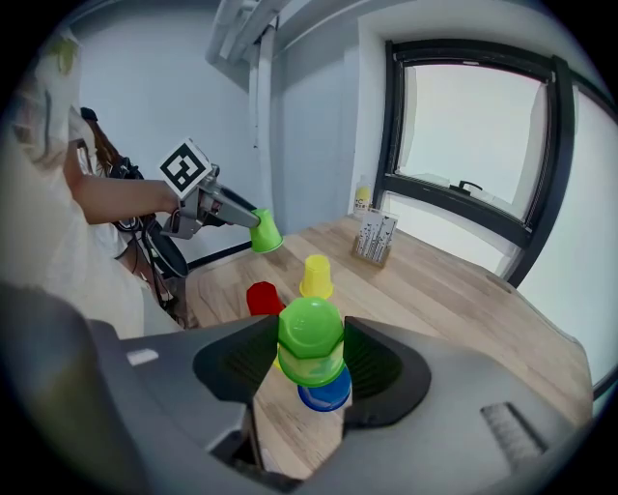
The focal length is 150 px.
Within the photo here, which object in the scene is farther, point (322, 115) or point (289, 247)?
point (322, 115)

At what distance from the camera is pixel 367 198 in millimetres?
623

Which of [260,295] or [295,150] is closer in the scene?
[260,295]

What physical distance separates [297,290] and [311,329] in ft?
0.74

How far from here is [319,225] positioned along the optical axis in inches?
23.25

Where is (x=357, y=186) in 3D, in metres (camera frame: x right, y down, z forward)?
(0.210, -0.264, 0.616)

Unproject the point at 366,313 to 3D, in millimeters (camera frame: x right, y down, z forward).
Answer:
(108, 136, 260)

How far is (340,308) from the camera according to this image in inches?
10.71

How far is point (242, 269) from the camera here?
0.36 metres

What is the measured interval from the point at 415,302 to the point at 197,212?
18.70 inches

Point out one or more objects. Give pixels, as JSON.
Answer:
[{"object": "blue cup", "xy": [327, 392]}]

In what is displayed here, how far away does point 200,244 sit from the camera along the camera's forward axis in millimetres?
1293

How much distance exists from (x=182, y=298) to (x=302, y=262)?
318 millimetres

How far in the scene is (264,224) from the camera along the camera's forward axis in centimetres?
27.7

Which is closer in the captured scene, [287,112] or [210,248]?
[287,112]

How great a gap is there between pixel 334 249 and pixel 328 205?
1.626 feet

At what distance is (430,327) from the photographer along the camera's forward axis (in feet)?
0.72

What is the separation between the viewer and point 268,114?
2.584 feet
